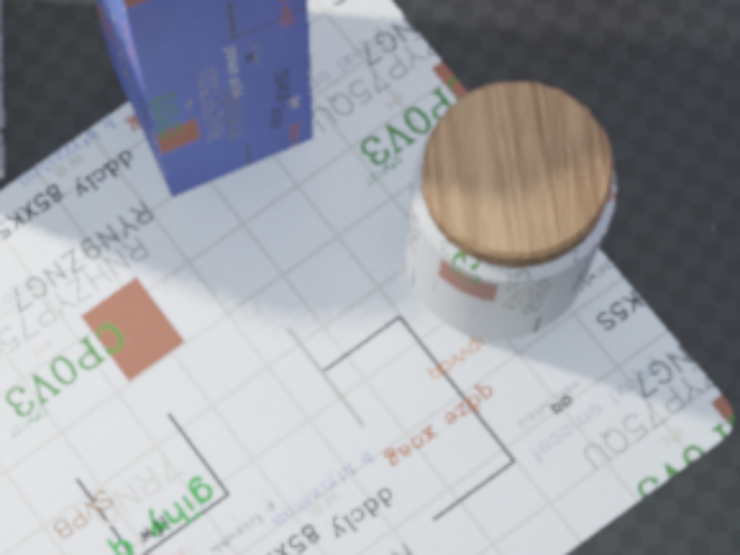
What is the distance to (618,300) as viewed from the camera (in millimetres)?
813

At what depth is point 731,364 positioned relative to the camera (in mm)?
805

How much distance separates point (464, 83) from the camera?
843 millimetres

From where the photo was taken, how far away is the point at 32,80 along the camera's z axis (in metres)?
0.842
